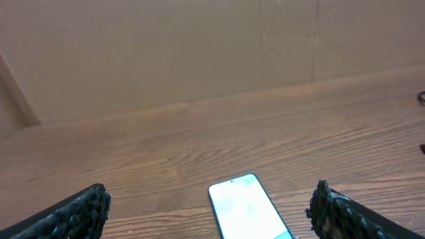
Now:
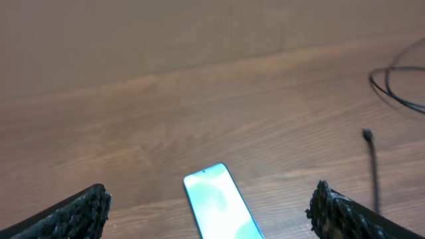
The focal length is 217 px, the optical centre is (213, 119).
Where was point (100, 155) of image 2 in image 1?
[127, 165]
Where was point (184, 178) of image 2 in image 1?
[210, 188]
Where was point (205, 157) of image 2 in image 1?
[234, 169]
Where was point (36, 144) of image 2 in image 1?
[72, 155]
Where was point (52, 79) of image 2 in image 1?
[96, 103]
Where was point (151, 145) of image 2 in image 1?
[178, 157]
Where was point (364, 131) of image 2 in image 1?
[422, 147]
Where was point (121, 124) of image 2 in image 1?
[151, 140]
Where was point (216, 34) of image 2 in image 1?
[247, 63]
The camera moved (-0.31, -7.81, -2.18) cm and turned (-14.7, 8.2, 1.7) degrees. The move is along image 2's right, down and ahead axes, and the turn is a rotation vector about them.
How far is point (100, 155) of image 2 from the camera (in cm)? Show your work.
In image 1: (127, 165)
Lens distortion: small
Corrected for the turn = (127, 165) rotated by (14.7, -8.2, -1.7) degrees = (92, 113)
Disparity in y = 113 − 155 = -42 px
Pixels from centre = 113 − 119 = -6 px
Depth = (focal length × move down − pixels from centre × move ahead) / disparity = (217 × (-7.81) − (-6) × (-2.18)) / (-42) = (-1694.77 − 13.08) / (-42) = -1707.85 / (-42) = 40.7 cm
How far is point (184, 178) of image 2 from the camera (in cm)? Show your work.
In image 1: (210, 188)
Lens distortion: small
Corrected for the turn = (210, 188) rotated by (14.7, -8.2, -1.7) degrees = (181, 131)
Disparity in y = 131 − 178 = -47 px
Pixels from centre = 131 − 119 = 12 px
Depth = (focal length × move down − pixels from centre × move ahead) / disparity = (217 × (-7.81) − 12 × (-2.18)) / (-47) = (-1694.77 − (-26.16)) / (-47) = -1668.61 / (-47) = 35.5 cm
